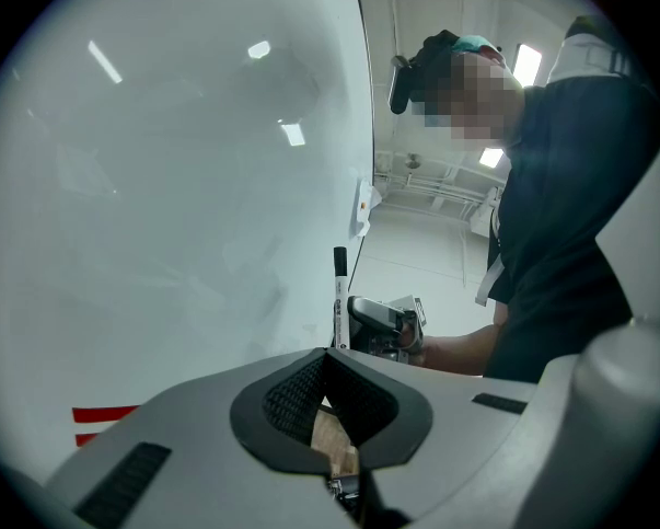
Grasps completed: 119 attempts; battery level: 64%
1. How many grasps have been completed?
119 attempts
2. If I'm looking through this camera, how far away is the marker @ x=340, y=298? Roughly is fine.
about 0.19 m
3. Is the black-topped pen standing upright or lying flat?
standing upright
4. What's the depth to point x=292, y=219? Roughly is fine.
about 0.18 m
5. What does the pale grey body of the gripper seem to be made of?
hard plastic
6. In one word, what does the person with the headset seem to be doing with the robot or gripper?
teleoperating
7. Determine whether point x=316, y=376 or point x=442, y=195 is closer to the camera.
point x=316, y=376
